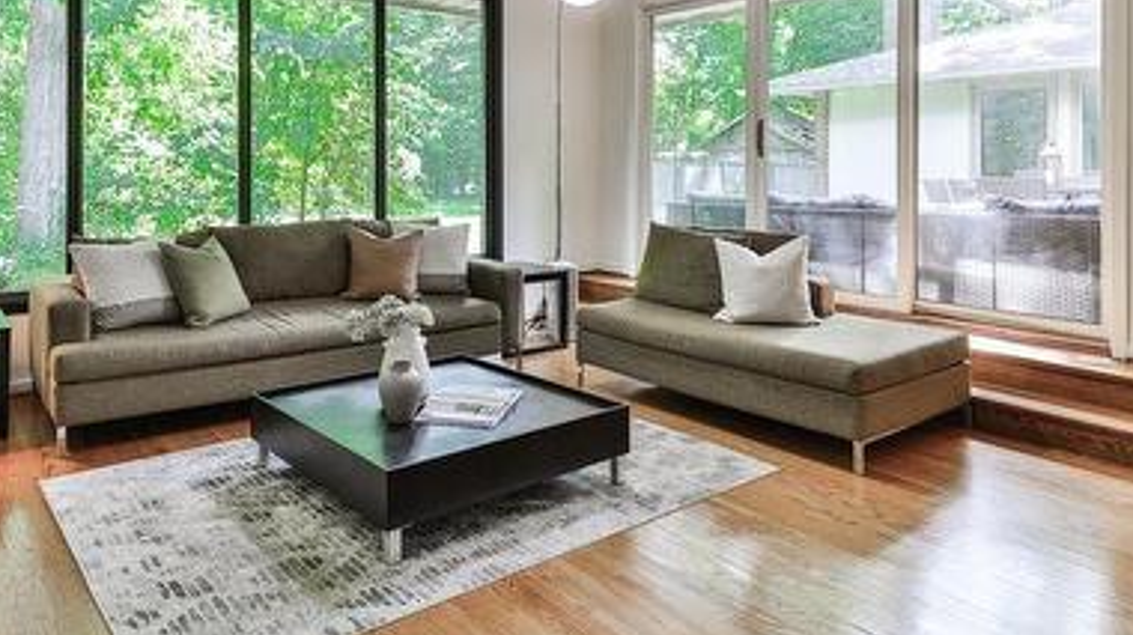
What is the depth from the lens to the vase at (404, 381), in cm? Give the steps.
Opposite edges: (404, 323), (404, 426)
True span across the view ≈ 33.6 cm
Span in the image = 426 - 323 = 103 px
Focal length ≈ 790 px
Distance from the camera = focal length × true span / span in the image = 790 × 33.6 / 103 = 257.7 cm
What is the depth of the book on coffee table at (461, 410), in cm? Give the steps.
Opposite edges: (423, 405), (514, 408)
True span across the view ≈ 31.3 cm
Span in the image = √((514 - 423)² + (408 - 405)²) = 91 px
Distance from the camera = focal length × true span / span in the image = 790 × 31.3 / 91 = 271.7 cm
